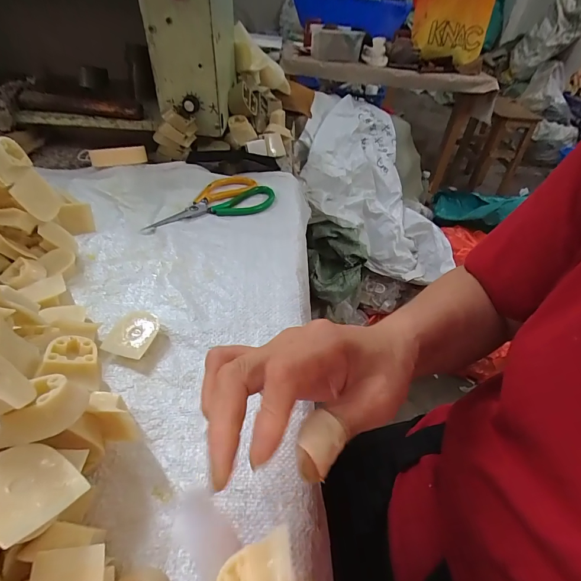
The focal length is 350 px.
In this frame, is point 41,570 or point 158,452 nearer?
point 41,570

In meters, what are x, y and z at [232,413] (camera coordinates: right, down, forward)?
(-0.026, 0.055, 0.158)

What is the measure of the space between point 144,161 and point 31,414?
494mm

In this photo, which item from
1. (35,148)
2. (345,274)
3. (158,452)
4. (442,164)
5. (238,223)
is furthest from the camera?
(442,164)

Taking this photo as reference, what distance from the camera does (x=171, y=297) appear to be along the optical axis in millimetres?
367

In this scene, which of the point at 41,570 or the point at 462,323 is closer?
the point at 41,570

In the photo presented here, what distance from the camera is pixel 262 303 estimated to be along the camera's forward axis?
0.375m

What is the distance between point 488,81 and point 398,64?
35.5cm

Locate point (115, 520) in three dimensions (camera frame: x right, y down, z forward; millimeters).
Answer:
(-111, 146, 224)

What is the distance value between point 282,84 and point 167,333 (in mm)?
695

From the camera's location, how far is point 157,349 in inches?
12.69

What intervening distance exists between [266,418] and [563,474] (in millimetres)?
165

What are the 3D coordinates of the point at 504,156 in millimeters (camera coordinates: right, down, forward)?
(1474, -924, 2433)

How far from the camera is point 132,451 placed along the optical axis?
25.7 centimetres

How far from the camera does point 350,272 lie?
106.0 centimetres

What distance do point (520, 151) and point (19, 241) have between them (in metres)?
2.611

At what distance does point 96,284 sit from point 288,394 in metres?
0.309

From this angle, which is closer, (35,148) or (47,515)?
(47,515)

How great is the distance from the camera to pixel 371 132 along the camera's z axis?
130.9 centimetres

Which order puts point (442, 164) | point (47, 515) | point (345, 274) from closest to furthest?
point (47, 515)
point (345, 274)
point (442, 164)

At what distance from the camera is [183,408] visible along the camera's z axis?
0.928 feet

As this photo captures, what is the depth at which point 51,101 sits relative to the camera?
23.60 inches

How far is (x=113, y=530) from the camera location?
220 mm
